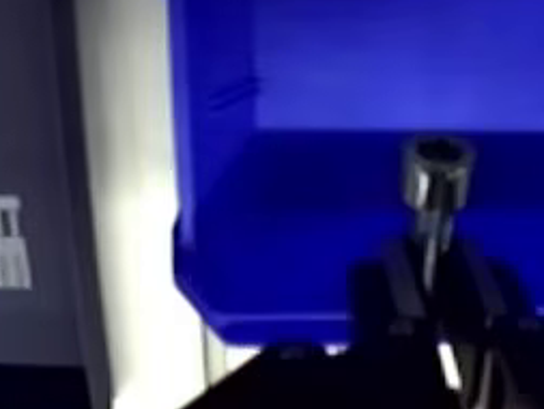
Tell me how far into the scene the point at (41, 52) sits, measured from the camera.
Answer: 25.6 cm
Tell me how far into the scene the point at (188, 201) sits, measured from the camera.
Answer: 24.6 cm
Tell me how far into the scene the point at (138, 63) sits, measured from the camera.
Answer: 26.4 cm
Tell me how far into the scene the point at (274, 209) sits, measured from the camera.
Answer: 26.8 cm
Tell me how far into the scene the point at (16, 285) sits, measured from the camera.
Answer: 28.8 cm
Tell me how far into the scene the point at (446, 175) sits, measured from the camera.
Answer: 16.0 cm
